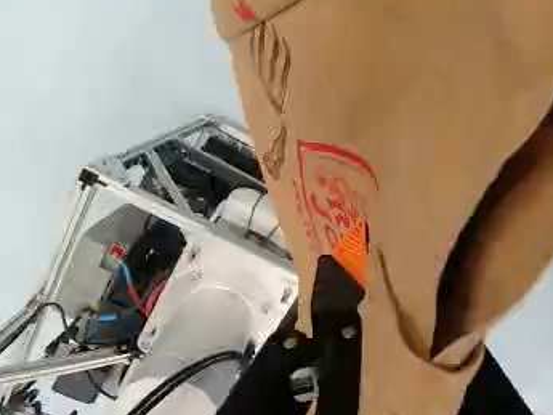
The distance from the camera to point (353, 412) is 105 millimetres.
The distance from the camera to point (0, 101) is 1245 millimetres.
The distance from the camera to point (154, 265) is 801 millimetres.
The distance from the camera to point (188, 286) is 661 millimetres.
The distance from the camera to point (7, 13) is 1146 millimetres.
